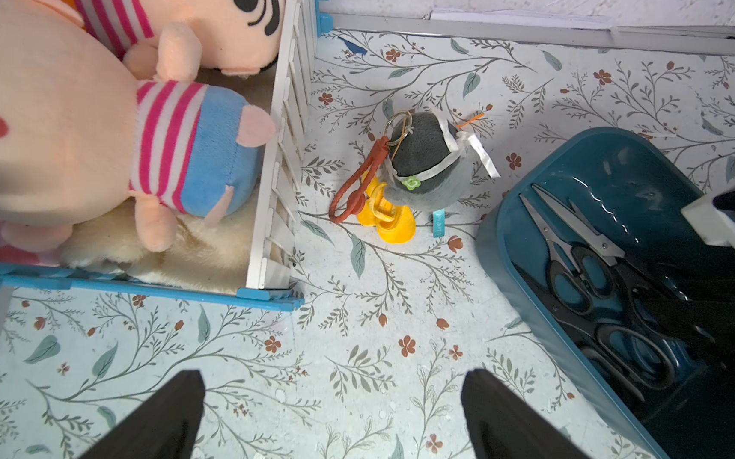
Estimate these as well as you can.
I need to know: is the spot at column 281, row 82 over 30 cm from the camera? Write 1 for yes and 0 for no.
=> 0
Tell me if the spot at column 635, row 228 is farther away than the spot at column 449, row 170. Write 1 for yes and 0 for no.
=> 1
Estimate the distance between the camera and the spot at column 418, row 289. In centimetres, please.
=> 28.2
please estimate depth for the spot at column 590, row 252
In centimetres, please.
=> 29.6
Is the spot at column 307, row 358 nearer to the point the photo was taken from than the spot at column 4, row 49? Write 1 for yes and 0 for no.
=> 0
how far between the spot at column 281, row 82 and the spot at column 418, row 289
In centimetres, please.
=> 20.6
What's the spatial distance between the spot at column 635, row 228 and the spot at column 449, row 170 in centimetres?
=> 20.9
